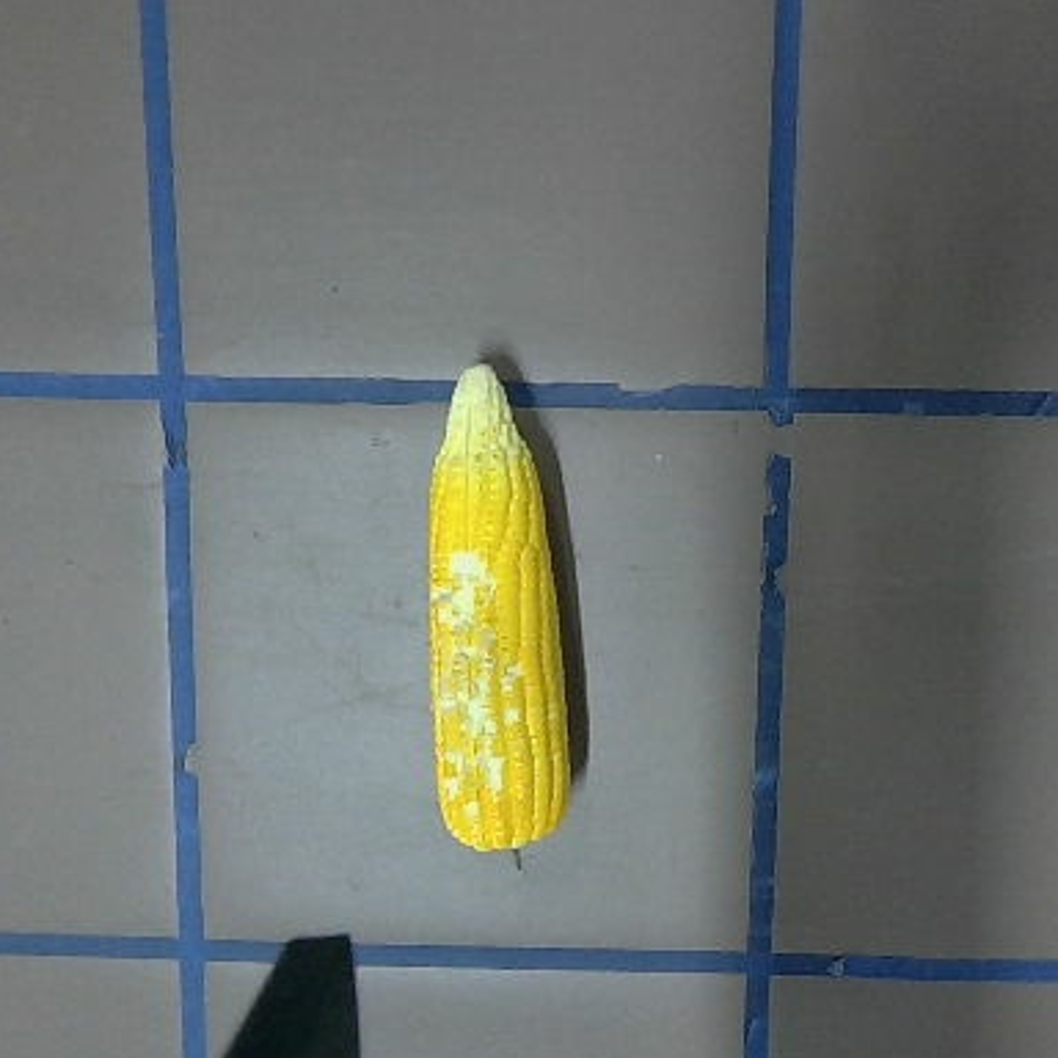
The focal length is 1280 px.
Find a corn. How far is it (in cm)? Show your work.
Pixel: (491, 624)
Edges: (479, 367), (507, 846)
Apparent span = √((507 − 479)² + (846 − 367)²) = 480 px
Physical span ≈ 18.2 cm
Distance = focal length × physical span / apparent span = 1280 × 18.2 / 480 = 48.5 cm
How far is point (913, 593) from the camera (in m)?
0.513
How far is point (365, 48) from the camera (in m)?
0.480
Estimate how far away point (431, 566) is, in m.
0.514
